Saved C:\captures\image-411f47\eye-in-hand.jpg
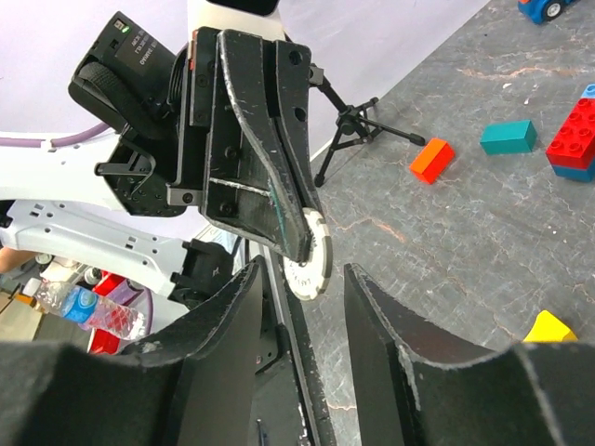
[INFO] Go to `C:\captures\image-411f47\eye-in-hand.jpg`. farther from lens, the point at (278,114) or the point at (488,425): the point at (278,114)
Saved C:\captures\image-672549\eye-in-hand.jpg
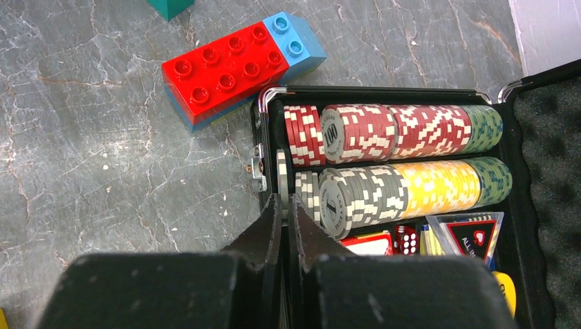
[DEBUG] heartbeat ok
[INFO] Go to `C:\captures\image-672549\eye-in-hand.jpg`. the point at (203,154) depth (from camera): 19.8 centimeters
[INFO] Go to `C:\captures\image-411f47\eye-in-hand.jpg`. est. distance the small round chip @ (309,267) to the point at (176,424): 11.2 centimeters
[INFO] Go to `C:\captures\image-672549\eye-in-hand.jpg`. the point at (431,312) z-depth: 3.0 centimeters
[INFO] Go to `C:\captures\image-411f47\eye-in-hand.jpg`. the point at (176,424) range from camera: 5.7 centimeters
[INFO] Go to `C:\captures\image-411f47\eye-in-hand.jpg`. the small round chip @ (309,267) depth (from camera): 16.6 centimeters
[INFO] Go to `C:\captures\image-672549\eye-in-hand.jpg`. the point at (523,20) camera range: 32.7 centimeters
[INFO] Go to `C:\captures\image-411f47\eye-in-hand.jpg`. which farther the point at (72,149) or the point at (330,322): the point at (330,322)
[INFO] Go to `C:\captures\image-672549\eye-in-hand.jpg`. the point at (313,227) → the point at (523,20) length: 38.8 centimeters
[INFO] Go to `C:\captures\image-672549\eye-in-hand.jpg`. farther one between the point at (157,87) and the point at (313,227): the point at (157,87)
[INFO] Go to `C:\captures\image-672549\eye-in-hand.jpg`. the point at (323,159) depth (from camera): 18.6 centimeters
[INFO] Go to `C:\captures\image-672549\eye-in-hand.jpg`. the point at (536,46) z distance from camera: 31.9 centimeters
